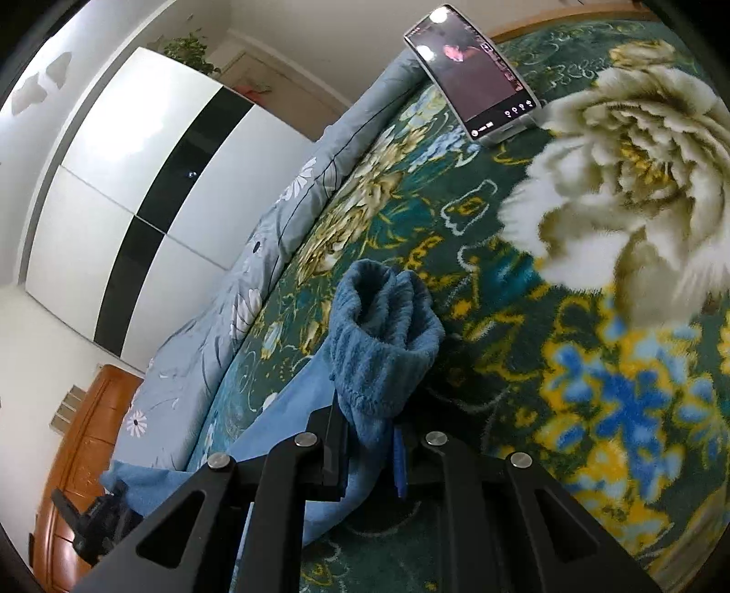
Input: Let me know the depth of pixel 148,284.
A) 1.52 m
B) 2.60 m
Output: A
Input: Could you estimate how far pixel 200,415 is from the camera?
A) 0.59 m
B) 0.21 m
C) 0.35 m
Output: A
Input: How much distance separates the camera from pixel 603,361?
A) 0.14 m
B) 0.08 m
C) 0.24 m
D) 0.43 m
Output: B
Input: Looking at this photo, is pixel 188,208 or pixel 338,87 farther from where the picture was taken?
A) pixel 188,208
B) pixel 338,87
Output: B
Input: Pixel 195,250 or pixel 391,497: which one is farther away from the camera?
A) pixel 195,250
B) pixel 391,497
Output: A
